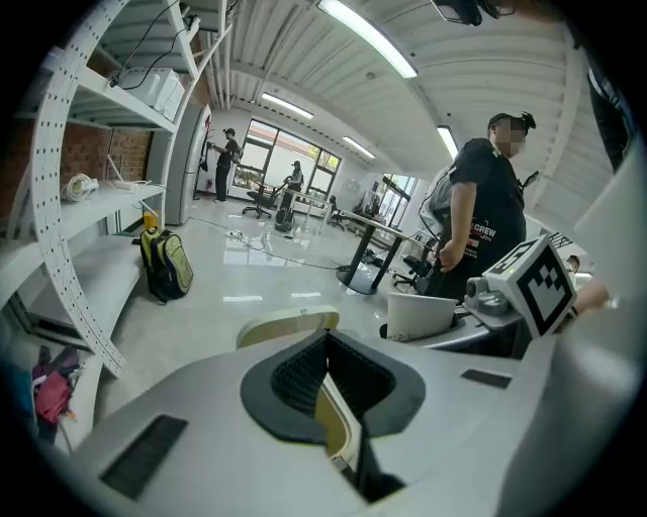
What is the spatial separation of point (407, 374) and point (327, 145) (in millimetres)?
5618

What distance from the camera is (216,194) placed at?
3055 millimetres

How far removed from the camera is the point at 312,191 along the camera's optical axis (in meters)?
4.975

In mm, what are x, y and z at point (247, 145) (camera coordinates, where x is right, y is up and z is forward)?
(-2257, 3291, 3635)

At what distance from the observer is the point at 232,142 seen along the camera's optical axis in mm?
2626

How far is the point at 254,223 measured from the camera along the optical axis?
2485mm

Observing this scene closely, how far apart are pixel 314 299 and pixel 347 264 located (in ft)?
3.674

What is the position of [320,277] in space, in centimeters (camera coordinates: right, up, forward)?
(-3.0, -22.0, 163.8)

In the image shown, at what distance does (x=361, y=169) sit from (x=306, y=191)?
7.209 feet

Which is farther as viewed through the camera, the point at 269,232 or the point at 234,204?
the point at 234,204

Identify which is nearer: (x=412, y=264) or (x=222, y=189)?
(x=412, y=264)

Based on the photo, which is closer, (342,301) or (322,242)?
(342,301)

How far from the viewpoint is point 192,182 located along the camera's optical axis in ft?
5.045

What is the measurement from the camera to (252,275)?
1.241 meters

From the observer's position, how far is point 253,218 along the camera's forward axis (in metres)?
2.751

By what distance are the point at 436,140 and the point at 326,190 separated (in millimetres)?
3641

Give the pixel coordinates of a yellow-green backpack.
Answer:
[166, 265]

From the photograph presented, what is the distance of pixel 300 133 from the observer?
12.706 ft
